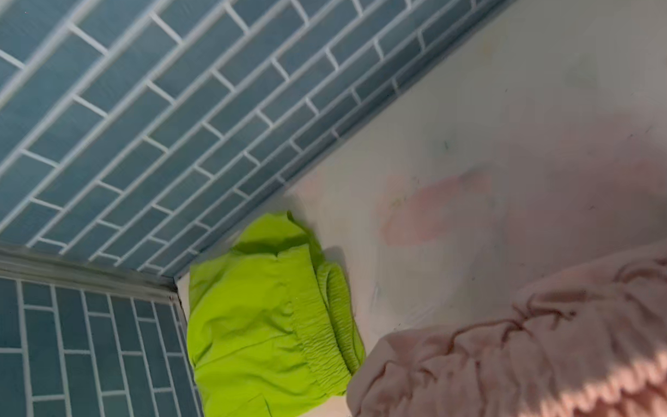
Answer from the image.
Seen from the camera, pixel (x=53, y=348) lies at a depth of 549 millimetres.
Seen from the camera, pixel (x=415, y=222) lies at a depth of 532 millimetres.
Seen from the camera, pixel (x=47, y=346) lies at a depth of 543 millimetres.
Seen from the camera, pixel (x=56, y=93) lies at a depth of 428 millimetres.
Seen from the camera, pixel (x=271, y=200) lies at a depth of 683 millimetres.
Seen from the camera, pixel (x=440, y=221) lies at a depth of 513 millimetres.
